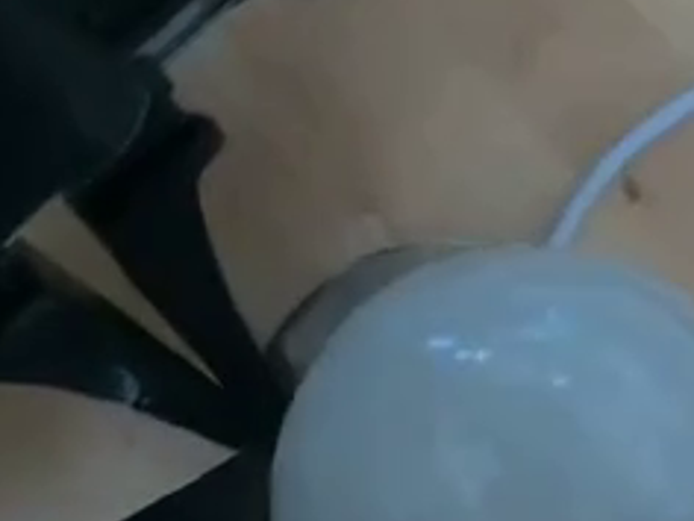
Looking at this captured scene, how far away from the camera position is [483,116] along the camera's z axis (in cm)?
24.6

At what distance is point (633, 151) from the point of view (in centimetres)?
24.3

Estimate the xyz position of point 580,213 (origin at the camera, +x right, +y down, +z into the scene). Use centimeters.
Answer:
(6.0, -1.2, 24.2)

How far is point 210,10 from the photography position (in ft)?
0.593

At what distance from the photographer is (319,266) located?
24.4cm

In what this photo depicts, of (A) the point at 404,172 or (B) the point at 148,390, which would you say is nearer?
(B) the point at 148,390

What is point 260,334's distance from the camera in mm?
242

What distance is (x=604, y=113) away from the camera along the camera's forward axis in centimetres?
24.5

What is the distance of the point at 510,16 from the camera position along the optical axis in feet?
0.818

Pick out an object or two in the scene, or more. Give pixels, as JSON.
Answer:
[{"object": "lightbulb", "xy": [521, 495]}]

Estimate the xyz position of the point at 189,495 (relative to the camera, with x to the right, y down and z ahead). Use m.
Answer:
(-0.015, 0.023, 0.092)

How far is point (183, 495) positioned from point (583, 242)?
0.170 meters

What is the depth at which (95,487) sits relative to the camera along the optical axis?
23.9 centimetres

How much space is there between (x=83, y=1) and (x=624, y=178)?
0.536 feet

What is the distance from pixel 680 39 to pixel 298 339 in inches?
4.97
